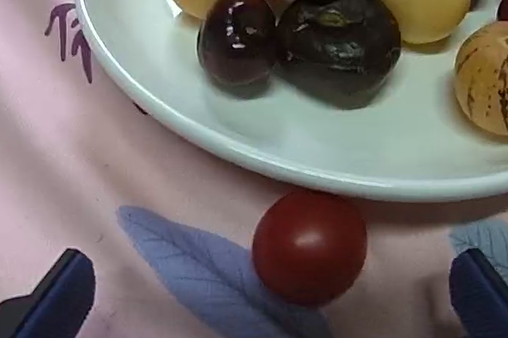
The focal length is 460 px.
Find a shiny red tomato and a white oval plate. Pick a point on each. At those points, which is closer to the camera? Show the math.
Shiny red tomato: at (309, 240), depth ~ 11.4 cm
White oval plate: at (408, 146), depth ~ 15.1 cm
Depths: 11.4 < 15.1
Answer: shiny red tomato
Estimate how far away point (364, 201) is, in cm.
14.4
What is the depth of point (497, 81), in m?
0.133
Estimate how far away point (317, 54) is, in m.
0.149
